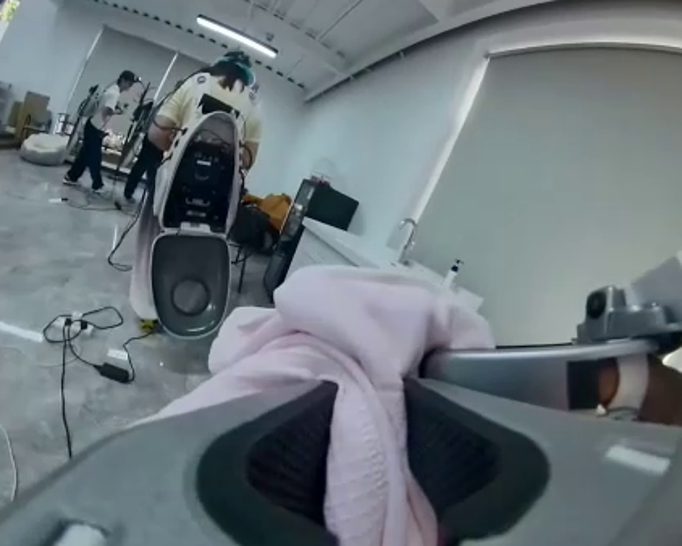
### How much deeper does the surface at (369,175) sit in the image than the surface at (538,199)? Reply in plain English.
The depth of the surface at (369,175) exceeds that of the surface at (538,199) by 1.04 meters.

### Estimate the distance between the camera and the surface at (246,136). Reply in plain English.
The surface at (246,136) appears at a camera distance of 0.95 meters.

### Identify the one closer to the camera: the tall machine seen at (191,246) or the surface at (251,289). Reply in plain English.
Comparing the tall machine seen at (191,246) and the surface at (251,289), the smaller distance from the camera belongs to the tall machine seen at (191,246).

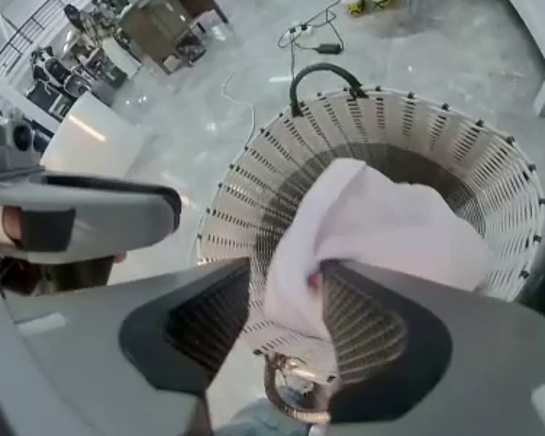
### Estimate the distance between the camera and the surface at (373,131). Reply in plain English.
The surface at (373,131) appears at a camera distance of 0.33 meters.

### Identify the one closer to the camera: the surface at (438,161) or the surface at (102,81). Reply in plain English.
Comparing the surface at (438,161) and the surface at (102,81), the smaller distance from the camera belongs to the surface at (438,161).

